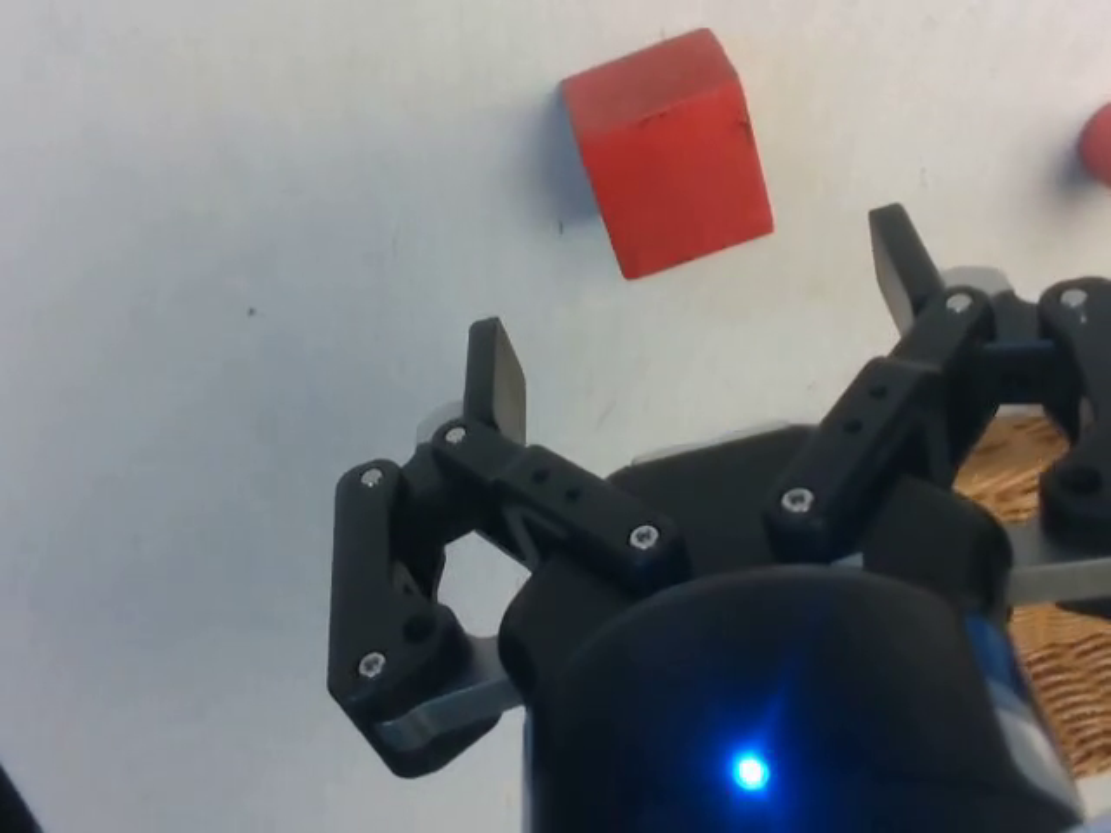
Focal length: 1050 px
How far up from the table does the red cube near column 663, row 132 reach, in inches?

As it sits, the red cube near column 663, row 132 is 2.3 in tall.

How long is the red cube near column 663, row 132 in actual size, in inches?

In the real world, the longest dimension of the red cube near column 663, row 132 is about 2.7 in.

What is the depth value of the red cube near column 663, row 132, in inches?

The distance from the camera to the red cube near column 663, row 132 is 11.4 in.

